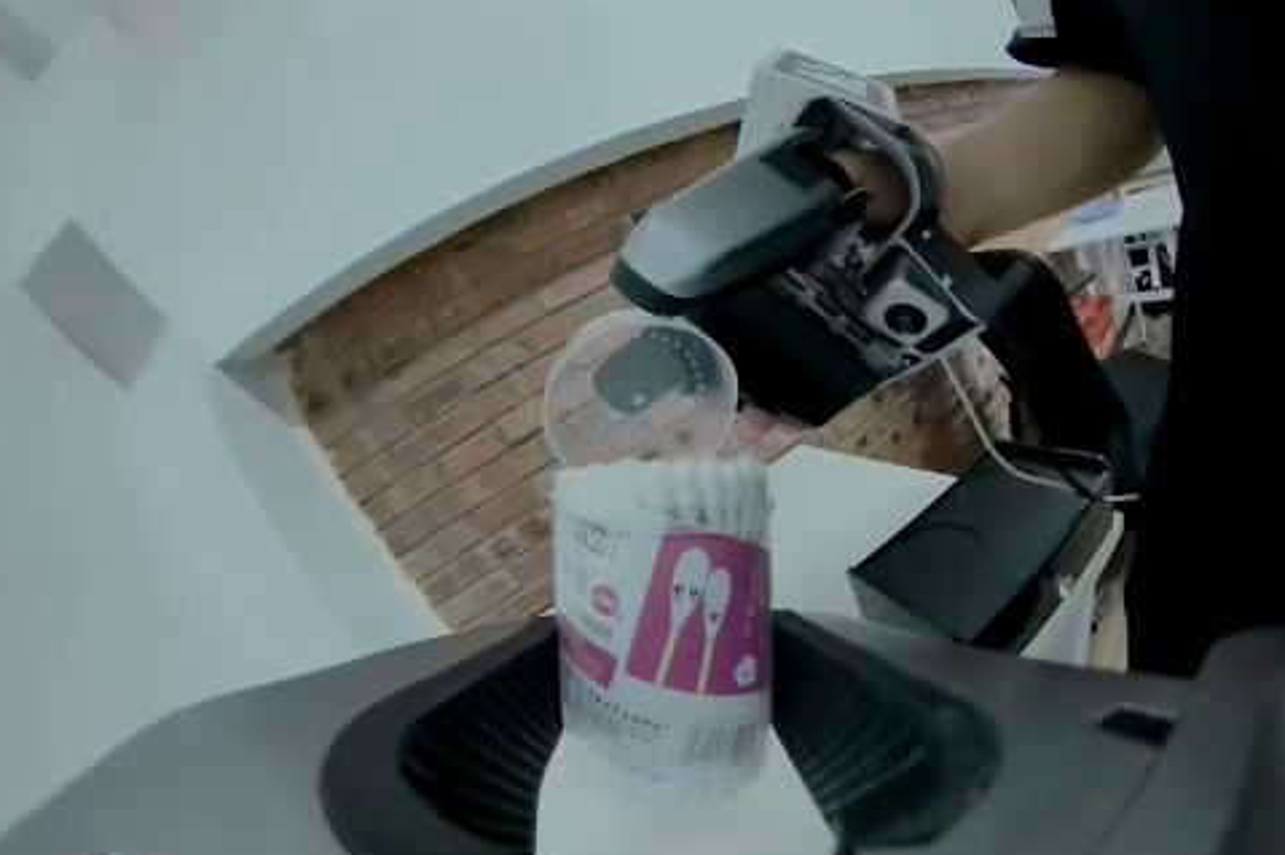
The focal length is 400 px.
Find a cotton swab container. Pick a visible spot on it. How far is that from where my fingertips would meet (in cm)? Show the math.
Where the fingertips would meet: at (683, 607), depth ≈ 11.0 cm
Cotton swab container: at (661, 540), depth ≈ 6.9 cm
Forward = object depth - fingertip depth = 6.9 - 11.0 = -4.1 cm
Right of the fingertips ≈ -0.7 cm
Down from the fingertips ≈ -3.3 cm
Total distance = √(forward² + right² + down²) = √((-4.1)² + (-0.7)² + (-3.3)²) = 5.3 cm
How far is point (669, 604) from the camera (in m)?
0.069
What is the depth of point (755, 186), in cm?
10.0
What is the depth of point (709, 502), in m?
0.071
